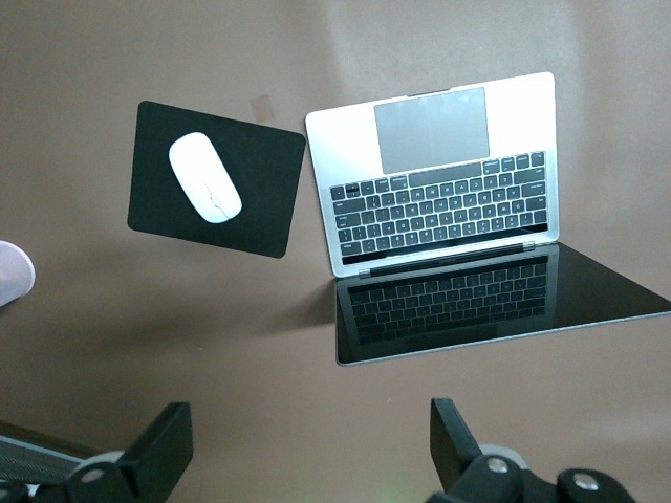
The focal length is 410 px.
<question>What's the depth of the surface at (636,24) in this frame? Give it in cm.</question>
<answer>47.5 cm.</answer>
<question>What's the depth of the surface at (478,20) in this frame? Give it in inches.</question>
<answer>18.5 in.</answer>
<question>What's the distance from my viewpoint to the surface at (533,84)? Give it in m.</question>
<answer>0.483 m.</answer>
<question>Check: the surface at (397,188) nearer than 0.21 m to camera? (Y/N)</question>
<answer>N.</answer>
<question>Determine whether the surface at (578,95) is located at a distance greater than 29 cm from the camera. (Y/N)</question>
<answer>Y.</answer>
